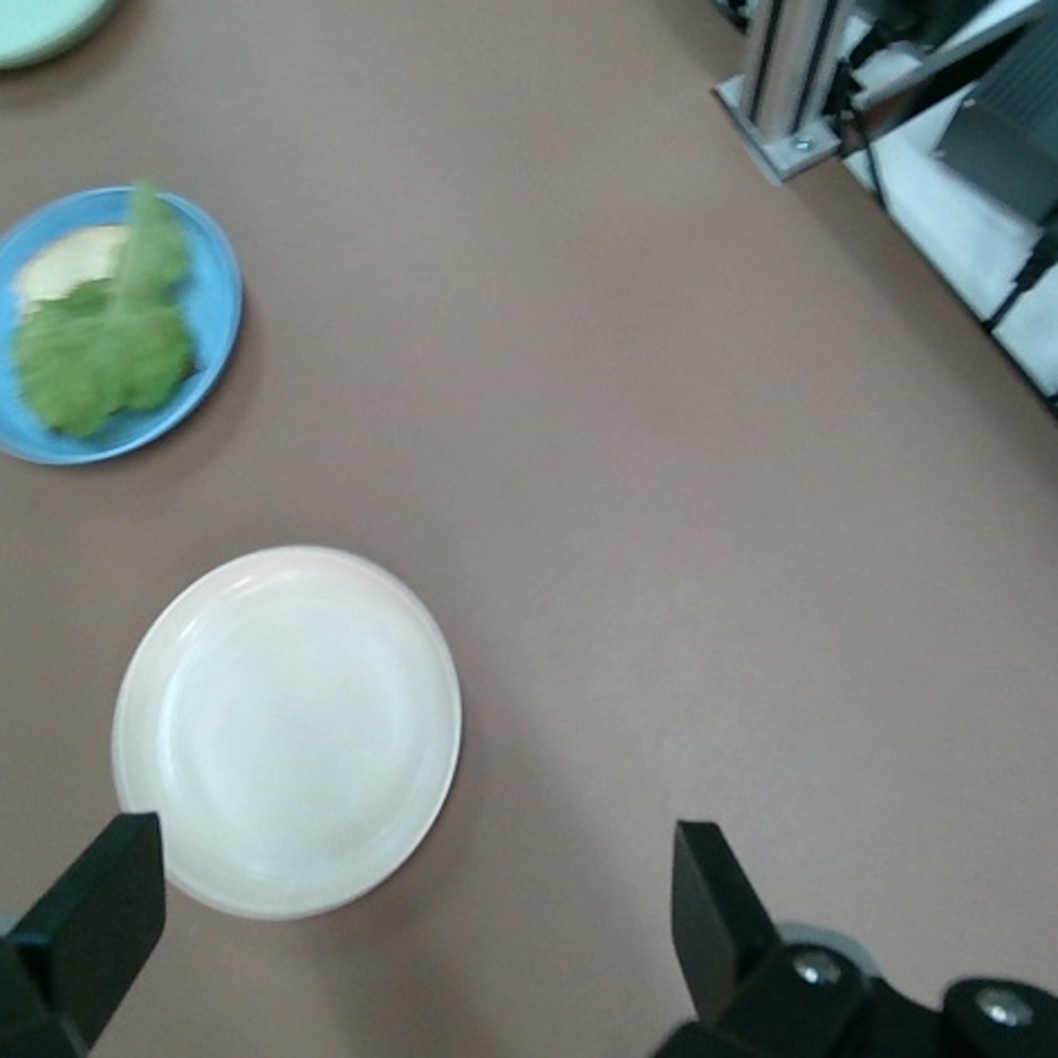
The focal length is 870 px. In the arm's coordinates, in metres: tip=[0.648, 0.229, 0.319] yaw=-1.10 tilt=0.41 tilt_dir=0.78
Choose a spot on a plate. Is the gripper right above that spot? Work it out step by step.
Plate: at (290, 709)
Spot straight below the gripper: (539, 791)
Gap right in the image ≈ -0.141 m
Gap up in the image ≈ 0.047 m
Image right, in the arm's axes = (cos(yaw), sin(yaw)) = (cos(-1.10), sin(-1.10)) = (0.454, -0.891)
Image up, in the arm's axes = (-sin(yaw), cos(yaw)) = (0.891, 0.454)
Move = gap right × image right + gap up × image up = -0.141 × (0.454, -0.891) + 0.047 × (0.891, 0.454) = (-0.022, 0.147) m
New position = tip + move = (0.648, 0.229) + (-0.022, 0.147) = (0.626, 0.376) m
Distance to move = √((-0.022)² + 0.147²) = 0.149 m
Lined up (within 0.02 m)? 0.149 ≥ 0.02, so no
